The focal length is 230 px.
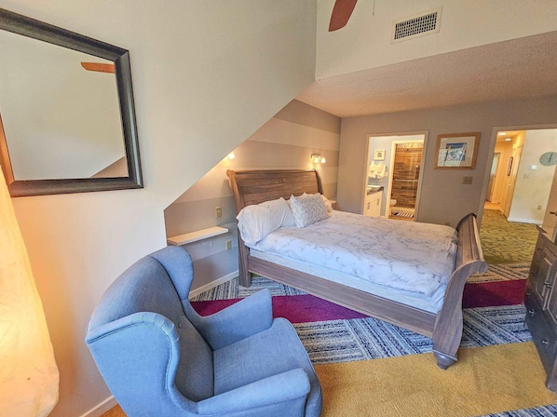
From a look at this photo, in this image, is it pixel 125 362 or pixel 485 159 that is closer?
pixel 125 362

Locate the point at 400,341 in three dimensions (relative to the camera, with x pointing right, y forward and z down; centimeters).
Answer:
(104, 193, 112)

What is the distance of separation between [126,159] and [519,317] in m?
3.56

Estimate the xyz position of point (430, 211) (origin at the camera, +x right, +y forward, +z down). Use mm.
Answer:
(2801, 4164, 57)

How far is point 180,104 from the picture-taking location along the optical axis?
1486mm

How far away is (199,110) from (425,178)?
4118 mm

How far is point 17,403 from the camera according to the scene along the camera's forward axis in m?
0.92

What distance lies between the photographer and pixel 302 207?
298cm

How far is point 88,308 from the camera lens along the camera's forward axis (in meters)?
1.28

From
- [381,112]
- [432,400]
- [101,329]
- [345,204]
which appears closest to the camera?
[101,329]

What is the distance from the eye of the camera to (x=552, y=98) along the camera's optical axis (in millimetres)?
3100

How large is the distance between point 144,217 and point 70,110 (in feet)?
2.08

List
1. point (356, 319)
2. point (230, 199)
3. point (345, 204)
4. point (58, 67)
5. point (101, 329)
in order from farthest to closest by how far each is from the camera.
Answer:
point (345, 204) → point (230, 199) → point (356, 319) → point (58, 67) → point (101, 329)

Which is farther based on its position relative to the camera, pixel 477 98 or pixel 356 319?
pixel 477 98

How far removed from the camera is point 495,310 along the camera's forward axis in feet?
7.51

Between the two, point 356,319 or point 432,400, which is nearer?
point 432,400

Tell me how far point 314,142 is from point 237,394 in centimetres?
385

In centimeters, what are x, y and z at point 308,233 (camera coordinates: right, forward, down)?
(35, 262, 28)

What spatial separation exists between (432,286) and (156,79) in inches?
89.6

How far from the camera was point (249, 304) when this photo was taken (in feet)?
4.79

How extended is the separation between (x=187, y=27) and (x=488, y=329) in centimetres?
338

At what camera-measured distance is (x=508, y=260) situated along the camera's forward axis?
11.2 feet

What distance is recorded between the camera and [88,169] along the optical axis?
3.96ft
